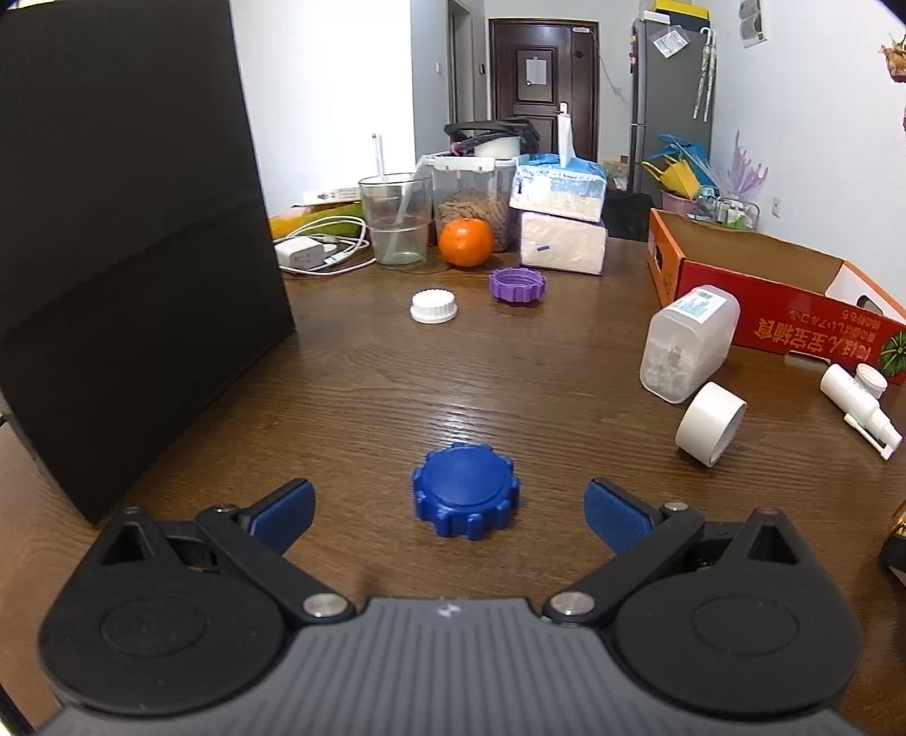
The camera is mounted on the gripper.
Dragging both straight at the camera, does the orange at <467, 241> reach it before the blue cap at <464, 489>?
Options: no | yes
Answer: no
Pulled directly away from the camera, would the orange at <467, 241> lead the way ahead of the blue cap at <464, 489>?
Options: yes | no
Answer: yes
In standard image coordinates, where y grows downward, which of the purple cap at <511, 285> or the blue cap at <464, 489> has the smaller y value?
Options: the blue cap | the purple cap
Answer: the purple cap
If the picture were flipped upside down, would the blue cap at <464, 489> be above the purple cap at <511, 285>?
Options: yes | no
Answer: yes
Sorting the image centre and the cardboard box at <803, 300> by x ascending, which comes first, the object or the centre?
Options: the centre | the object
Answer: the centre
